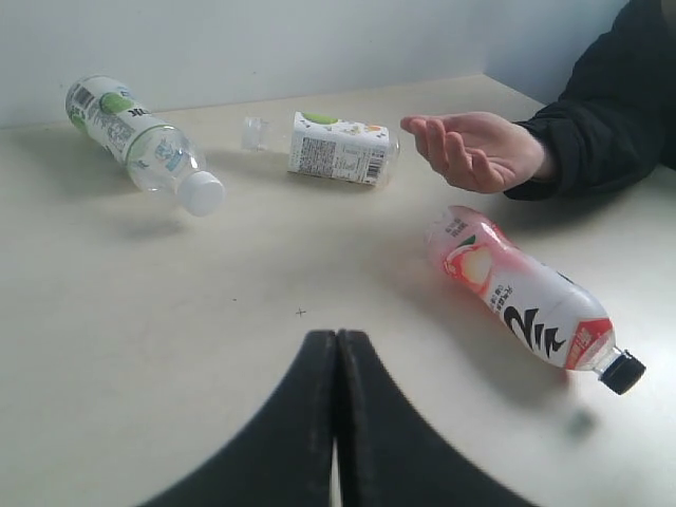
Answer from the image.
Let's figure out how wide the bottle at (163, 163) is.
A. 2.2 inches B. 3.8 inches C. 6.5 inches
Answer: A
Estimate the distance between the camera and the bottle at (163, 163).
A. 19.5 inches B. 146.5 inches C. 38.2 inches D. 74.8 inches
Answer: A
